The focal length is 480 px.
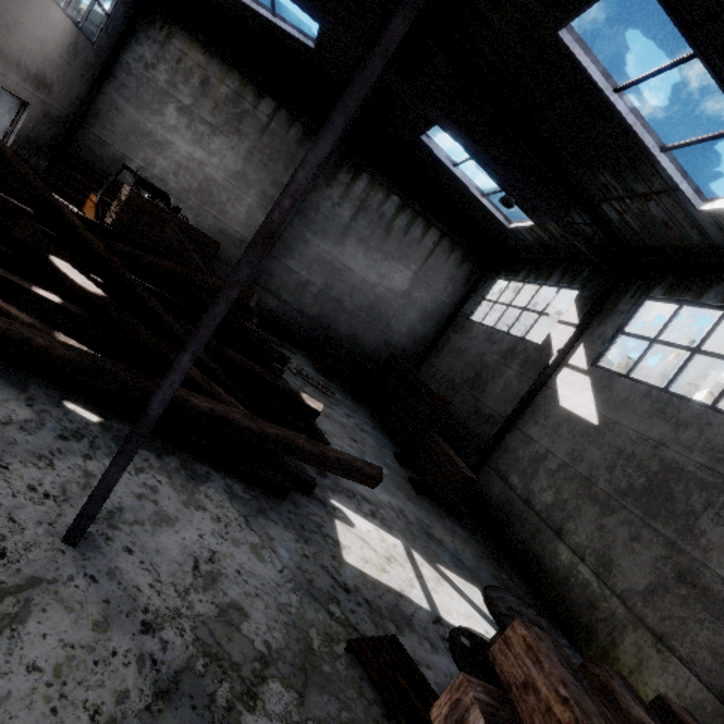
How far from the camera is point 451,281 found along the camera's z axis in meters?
20.5

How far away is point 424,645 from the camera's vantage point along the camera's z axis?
18.0 feet

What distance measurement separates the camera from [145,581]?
376 centimetres

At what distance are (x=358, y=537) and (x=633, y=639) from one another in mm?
4813

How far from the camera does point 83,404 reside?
5.51m

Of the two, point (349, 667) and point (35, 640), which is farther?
point (349, 667)

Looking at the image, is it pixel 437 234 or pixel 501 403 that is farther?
pixel 437 234

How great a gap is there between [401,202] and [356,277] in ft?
11.3

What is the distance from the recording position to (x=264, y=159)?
18.1 metres

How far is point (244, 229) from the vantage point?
1856 cm

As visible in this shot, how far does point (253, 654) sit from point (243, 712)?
53cm

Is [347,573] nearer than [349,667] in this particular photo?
No

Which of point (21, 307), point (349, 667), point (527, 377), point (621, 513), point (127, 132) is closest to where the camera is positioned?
point (349, 667)

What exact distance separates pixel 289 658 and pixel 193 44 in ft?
64.2

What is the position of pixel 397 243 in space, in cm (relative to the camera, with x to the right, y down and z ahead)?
(140, -488, 1974)

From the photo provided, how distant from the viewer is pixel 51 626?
2961 mm

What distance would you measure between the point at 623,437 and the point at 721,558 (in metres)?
3.06

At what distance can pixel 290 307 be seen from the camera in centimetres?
1956

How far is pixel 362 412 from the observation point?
15727mm

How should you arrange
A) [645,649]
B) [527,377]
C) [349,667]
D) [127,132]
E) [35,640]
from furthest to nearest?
[127,132] > [527,377] > [645,649] > [349,667] > [35,640]

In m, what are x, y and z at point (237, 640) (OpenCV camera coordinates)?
(-1.02, 2.25, 3.81)

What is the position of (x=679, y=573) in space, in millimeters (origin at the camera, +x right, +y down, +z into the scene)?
(5012, 3348, 7695)

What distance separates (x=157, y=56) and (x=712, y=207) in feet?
57.5
